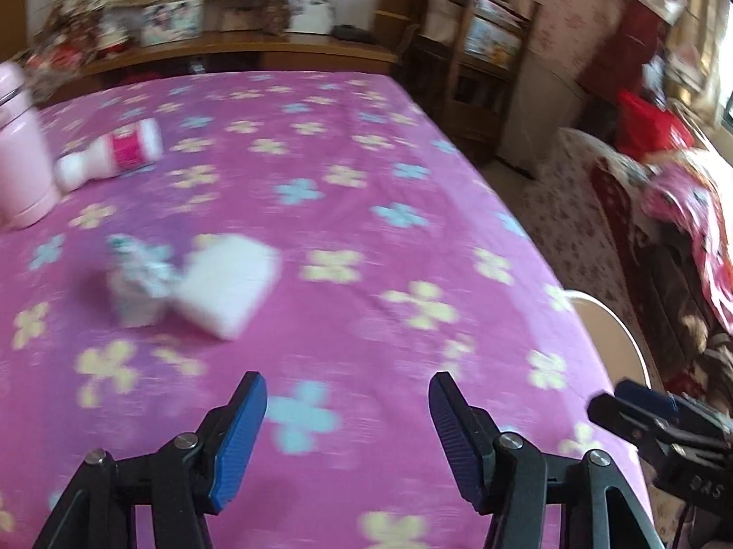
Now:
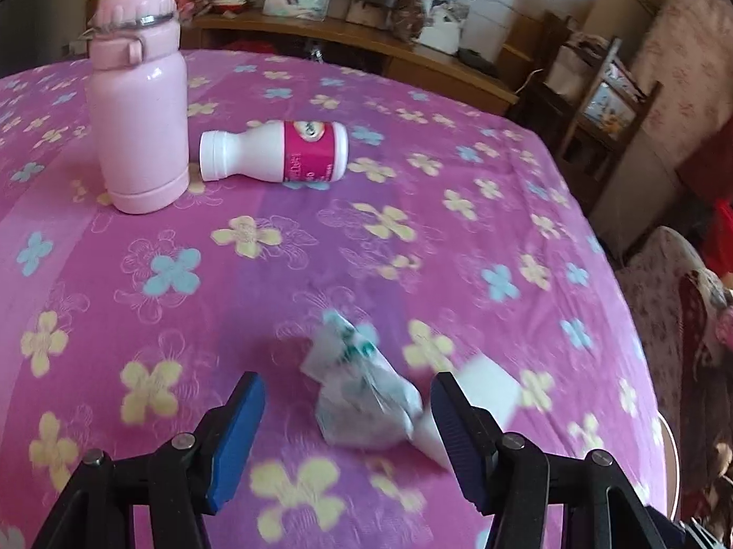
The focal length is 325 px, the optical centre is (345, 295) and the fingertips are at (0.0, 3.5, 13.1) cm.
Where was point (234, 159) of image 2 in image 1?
[79, 169]
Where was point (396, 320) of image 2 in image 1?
[184, 237]
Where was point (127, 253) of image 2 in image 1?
[22, 251]
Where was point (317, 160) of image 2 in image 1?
[132, 150]
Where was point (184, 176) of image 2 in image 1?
[52, 192]
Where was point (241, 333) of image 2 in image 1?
[79, 274]
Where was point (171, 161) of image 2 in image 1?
[38, 184]
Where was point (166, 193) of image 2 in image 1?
[41, 206]
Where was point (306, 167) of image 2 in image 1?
[126, 158]
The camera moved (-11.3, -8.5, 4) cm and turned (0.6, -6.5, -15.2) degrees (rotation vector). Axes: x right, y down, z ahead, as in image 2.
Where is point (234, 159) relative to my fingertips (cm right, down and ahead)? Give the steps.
Same point in image 1: (79, 169)
Lens distortion: too large to triangulate
Estimated depth ~ 21.2 cm
Right of the camera ~ -8.1 cm
Down from the camera ~ -10.0 cm
From the fingertips = (right, down, depth) - fingertips = (-8.1, -10.0, 21.2) - (0.0, 3.5, 13.1) = (-8.1, -13.5, 8.1) cm
Between the fingers? no
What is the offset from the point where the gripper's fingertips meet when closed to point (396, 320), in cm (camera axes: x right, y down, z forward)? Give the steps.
Same point in image 1: (184, 237)
Lens distortion: too large to triangulate
Estimated depth ~ 20.0 cm
Right of the camera = (x - centre x) * depth / focal length = (396 - 345) * 20.0 / 325 = 3.1 cm
Down from the camera = (y - centre y) * depth / focal length = (320 - 295) * 20.0 / 325 = 1.5 cm
From the fingertips = (right, down, depth) - fingertips = (3.1, 1.5, 20.0) - (0.0, 3.5, 13.1) = (3.1, -2.0, 6.9) cm
Between the fingers? no
